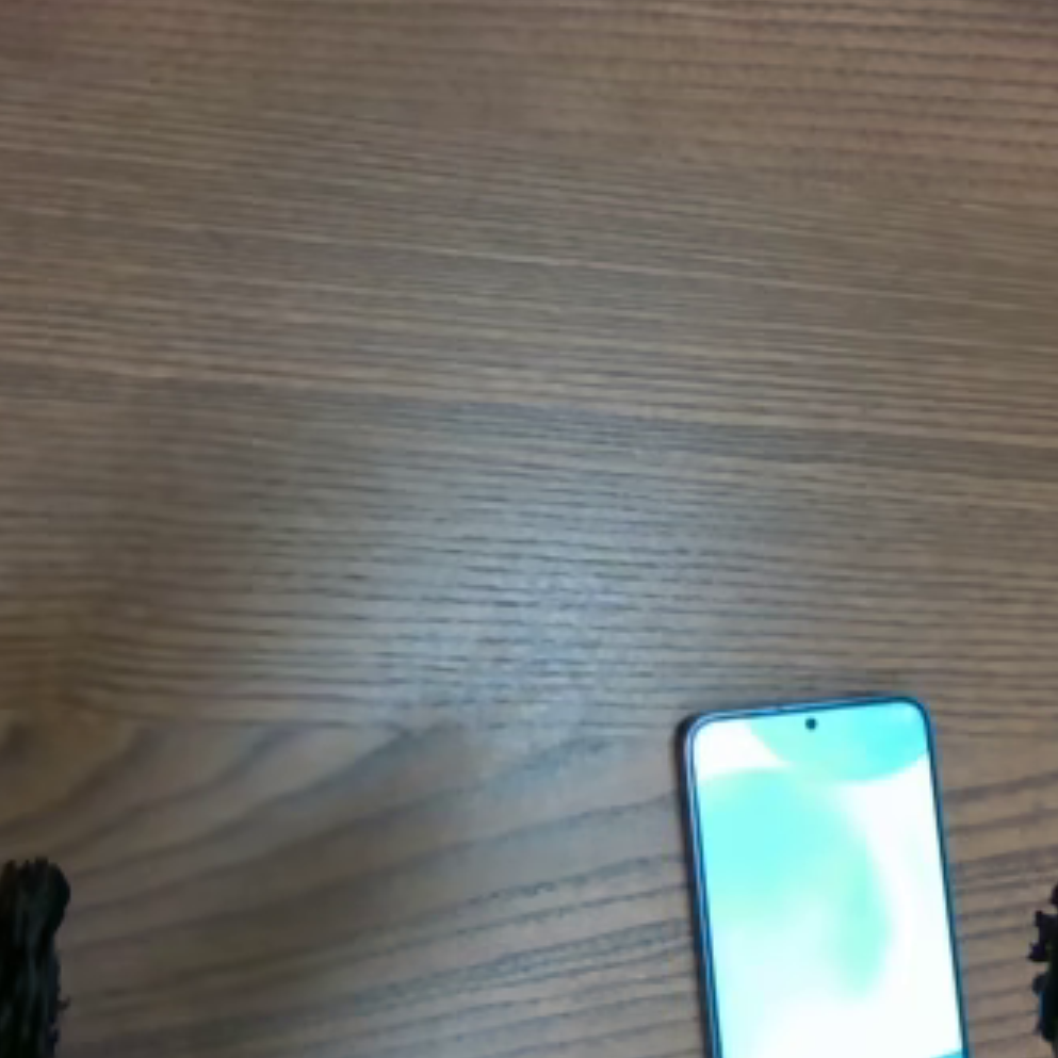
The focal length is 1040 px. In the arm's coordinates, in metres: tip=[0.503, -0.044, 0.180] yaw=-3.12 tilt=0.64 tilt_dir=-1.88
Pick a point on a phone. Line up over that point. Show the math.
Phone: pixel (826, 931)
Going straight down, the gripper lands at: (389, 797)
Offset right in the picture ≈ 0.119 m
Offset up in the picture ≈ -0.036 m
Picture right, in the arm's axes = (cos(yaw), sin(yaw)) = (cos(-3.12), sin(-3.12)) = (-1.000, -0.022)
Picture up, in the arm's axes = (-sin(yaw), cos(yaw)) = (0.022, -1.000)
Move = offset right × picture right + offset up × picture up = 0.119 × (-1.000, -0.022) + (-0.036) × (0.022, -1.000) = (-0.120, 0.033) m
Target = tip + move = (0.503, -0.044) + (-0.120, 0.033) = (0.383, -0.011) m
Distance to move = √((-0.120)² + 0.033²) = 0.124 m
Lined up before moving (within 0.02 m)? 0.124 ≥ 0.02, so no
